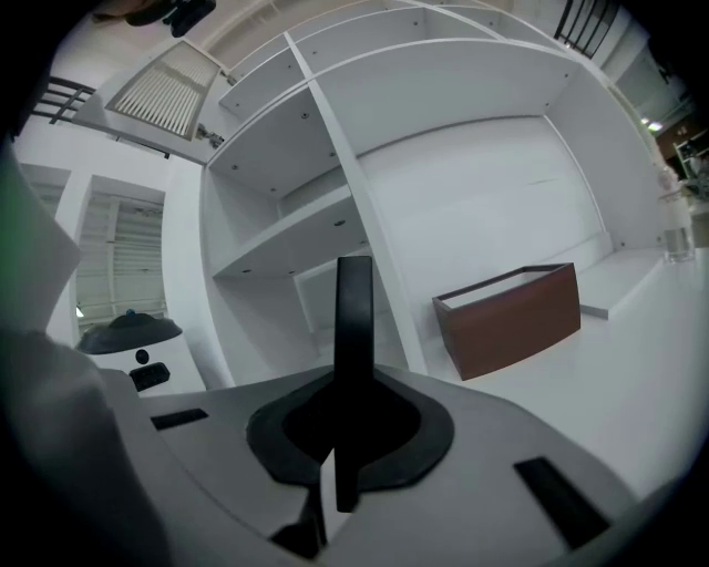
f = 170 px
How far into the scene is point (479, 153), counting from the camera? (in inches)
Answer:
Roughly 12.2 in.
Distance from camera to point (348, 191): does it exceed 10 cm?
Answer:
Yep.
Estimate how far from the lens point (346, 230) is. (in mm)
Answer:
Depth: 245 mm.
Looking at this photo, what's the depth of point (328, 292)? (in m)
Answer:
Point (328, 292) sits about 0.432 m away.
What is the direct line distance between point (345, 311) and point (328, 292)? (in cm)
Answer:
I'd say 35.8 cm.
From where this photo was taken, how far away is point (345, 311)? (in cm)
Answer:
I'd estimate 8.1 cm.
